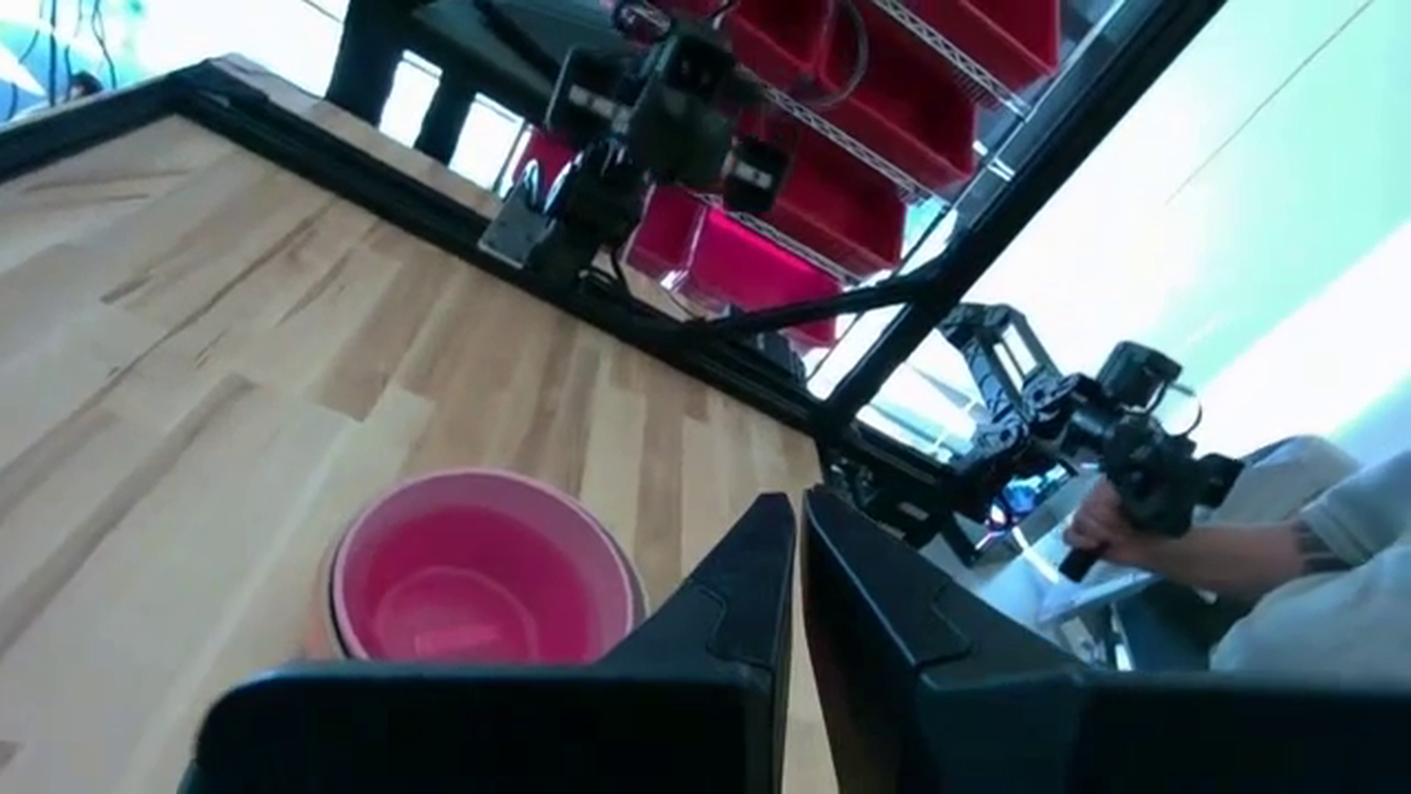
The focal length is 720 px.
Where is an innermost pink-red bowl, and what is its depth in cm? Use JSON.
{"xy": [481, 578], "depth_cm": 41.8}
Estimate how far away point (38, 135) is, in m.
0.512
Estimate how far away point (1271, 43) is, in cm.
246.4
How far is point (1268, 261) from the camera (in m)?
2.748
